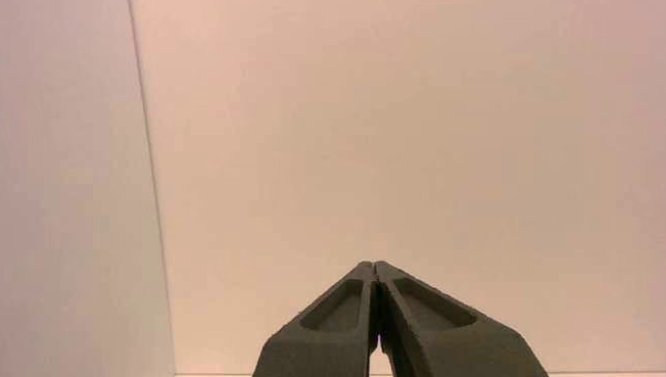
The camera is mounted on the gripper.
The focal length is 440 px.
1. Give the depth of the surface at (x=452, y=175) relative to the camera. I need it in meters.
0.583 m
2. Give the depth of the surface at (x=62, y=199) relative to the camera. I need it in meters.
0.441 m
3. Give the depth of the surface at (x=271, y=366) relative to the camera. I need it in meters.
0.074 m
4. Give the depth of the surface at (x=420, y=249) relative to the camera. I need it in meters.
0.610 m
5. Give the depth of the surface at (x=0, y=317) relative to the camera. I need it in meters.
0.367 m
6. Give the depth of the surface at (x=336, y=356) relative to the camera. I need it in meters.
0.078 m
